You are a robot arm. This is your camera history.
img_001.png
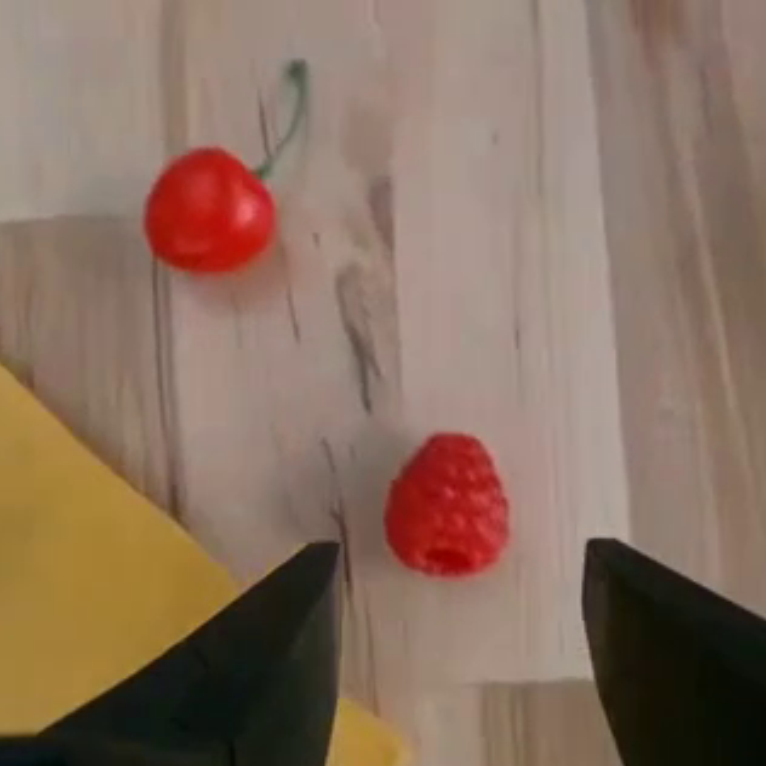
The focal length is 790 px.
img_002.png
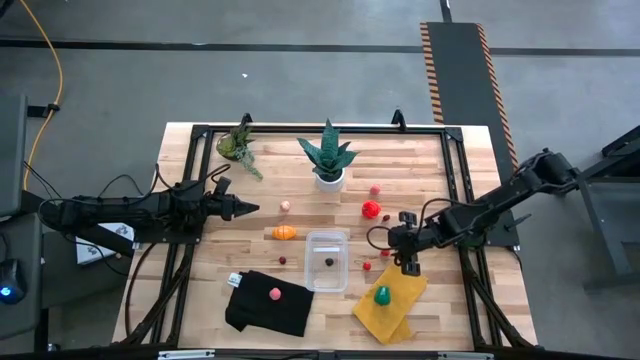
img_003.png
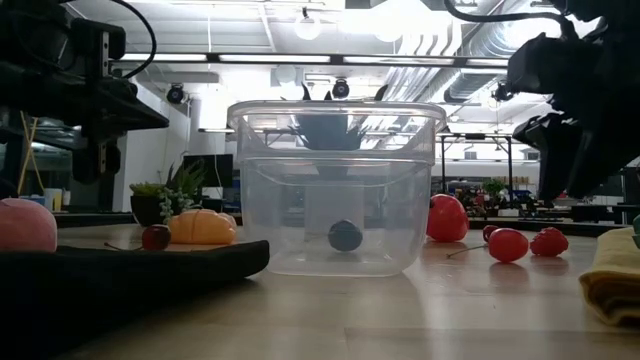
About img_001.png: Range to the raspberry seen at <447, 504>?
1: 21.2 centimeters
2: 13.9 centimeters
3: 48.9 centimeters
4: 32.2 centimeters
2
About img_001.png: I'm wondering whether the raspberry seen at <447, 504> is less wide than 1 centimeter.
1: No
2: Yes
1
